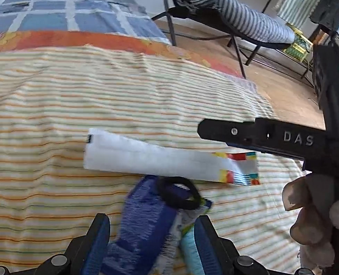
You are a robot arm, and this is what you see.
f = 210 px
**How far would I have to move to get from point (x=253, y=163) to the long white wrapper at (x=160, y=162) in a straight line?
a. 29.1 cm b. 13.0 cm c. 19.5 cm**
b.

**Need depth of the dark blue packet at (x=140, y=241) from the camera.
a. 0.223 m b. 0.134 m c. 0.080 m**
b.

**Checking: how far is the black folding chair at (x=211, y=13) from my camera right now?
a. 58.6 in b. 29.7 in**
b.

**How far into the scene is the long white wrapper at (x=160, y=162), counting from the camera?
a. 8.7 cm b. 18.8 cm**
b.

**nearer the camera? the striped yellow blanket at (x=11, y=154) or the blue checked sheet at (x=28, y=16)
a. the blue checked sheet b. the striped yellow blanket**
b.

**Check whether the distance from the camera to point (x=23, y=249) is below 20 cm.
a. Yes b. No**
a.

